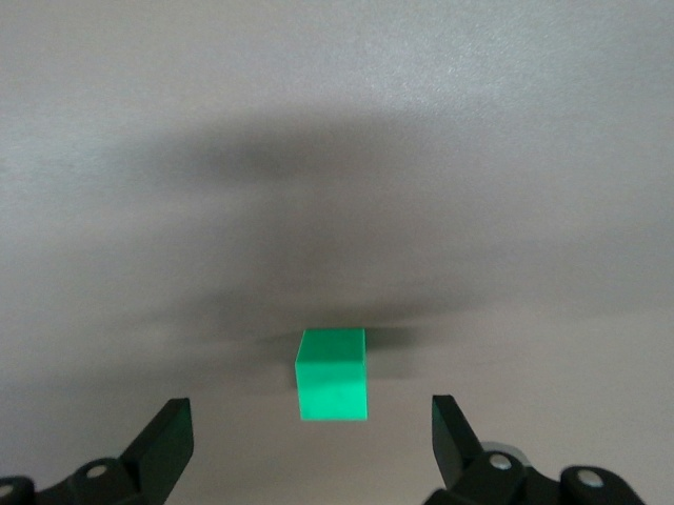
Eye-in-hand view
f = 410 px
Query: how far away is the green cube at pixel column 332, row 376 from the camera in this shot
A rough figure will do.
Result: about 21 centimeters
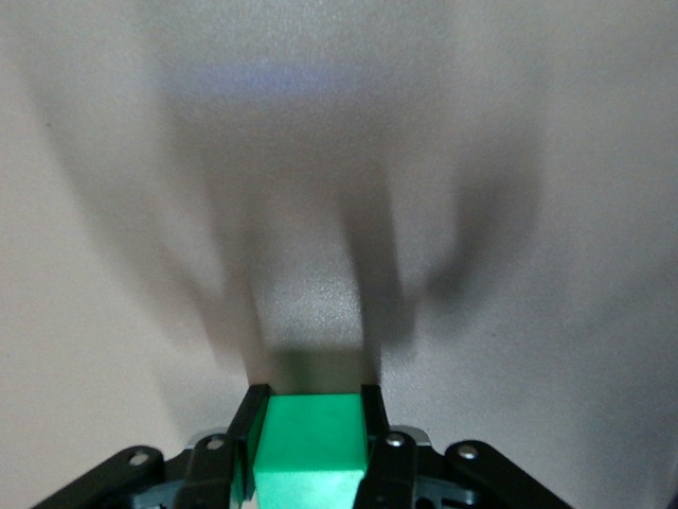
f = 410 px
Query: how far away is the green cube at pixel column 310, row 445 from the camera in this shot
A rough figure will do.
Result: about 13 centimeters
